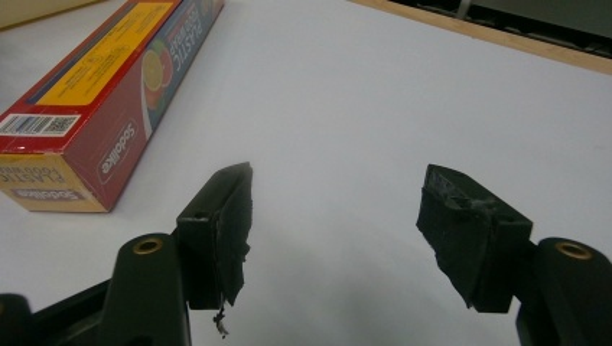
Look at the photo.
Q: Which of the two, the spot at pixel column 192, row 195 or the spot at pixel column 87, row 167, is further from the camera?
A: the spot at pixel column 192, row 195
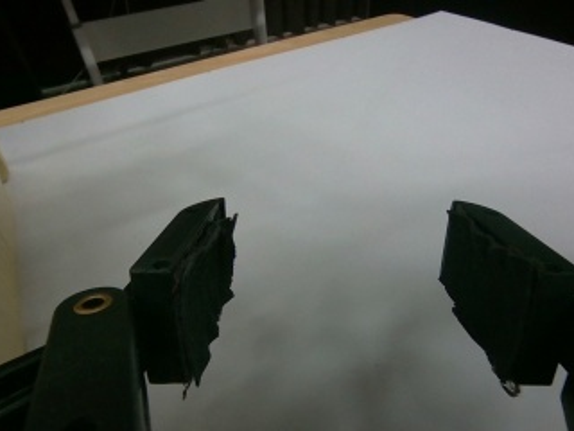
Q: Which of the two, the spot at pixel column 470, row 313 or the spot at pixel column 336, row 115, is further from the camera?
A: the spot at pixel column 336, row 115
